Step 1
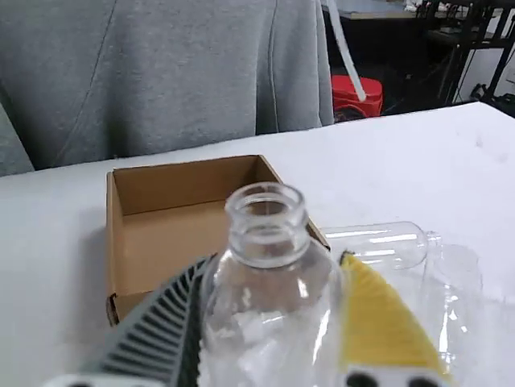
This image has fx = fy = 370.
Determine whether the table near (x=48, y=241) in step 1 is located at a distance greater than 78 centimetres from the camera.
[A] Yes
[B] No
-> B
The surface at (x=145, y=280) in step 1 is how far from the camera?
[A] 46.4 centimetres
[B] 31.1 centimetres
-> B
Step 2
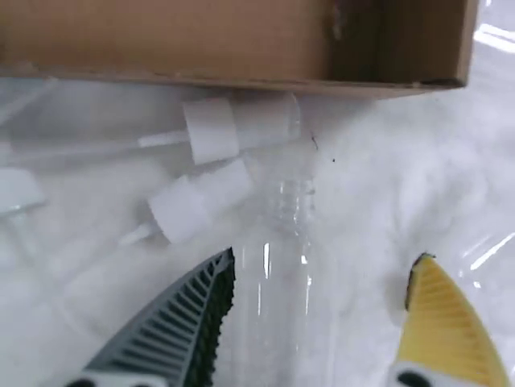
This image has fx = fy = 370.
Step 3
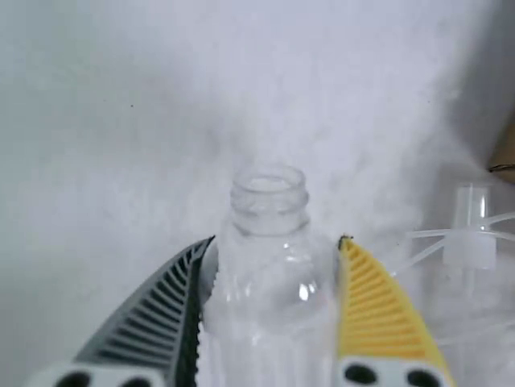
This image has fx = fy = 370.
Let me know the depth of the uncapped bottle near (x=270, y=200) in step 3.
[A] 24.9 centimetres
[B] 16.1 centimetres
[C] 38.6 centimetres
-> B
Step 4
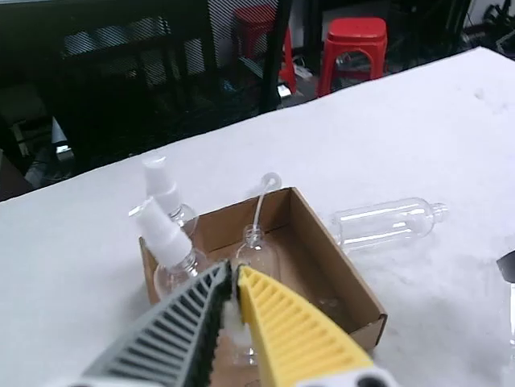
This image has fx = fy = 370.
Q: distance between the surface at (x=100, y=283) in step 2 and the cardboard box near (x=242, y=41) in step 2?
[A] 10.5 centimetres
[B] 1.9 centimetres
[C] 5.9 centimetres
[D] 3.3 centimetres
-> A
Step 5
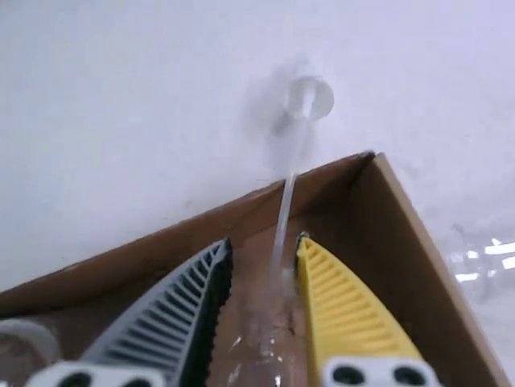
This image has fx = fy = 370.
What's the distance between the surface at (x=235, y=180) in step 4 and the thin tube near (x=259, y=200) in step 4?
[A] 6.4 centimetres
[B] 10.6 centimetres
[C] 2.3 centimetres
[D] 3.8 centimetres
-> B
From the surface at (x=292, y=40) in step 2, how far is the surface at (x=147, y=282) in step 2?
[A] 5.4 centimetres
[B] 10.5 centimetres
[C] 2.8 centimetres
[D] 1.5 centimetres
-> B
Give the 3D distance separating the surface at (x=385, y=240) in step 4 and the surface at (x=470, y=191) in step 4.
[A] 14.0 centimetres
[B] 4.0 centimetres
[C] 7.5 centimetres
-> A
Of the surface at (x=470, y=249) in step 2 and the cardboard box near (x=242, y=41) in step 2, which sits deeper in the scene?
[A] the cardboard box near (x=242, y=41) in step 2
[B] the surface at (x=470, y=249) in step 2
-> B
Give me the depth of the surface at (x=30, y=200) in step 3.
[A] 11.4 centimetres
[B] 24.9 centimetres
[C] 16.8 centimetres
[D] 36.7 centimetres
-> C
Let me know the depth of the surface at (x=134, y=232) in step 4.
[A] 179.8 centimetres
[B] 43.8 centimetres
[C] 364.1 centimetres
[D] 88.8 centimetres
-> B
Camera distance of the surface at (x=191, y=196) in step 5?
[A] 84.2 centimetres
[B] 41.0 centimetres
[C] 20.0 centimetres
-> C
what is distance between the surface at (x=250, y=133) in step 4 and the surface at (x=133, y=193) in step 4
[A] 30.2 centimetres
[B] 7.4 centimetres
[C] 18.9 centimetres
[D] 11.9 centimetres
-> C
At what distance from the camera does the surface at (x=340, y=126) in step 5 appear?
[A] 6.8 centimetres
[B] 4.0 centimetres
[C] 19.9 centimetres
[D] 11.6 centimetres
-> C
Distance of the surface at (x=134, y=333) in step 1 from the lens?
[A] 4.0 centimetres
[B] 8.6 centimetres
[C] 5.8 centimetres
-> B
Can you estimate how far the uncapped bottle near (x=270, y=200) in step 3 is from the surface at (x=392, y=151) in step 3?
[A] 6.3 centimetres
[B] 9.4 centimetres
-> A
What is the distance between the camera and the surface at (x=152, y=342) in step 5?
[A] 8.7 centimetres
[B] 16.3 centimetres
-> A
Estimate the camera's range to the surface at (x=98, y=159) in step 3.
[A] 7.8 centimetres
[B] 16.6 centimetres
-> B
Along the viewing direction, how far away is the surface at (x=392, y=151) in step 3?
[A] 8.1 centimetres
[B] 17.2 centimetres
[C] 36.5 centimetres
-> B
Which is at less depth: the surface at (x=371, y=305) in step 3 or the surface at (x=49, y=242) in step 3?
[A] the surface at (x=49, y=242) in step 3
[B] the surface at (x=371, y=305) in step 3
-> B
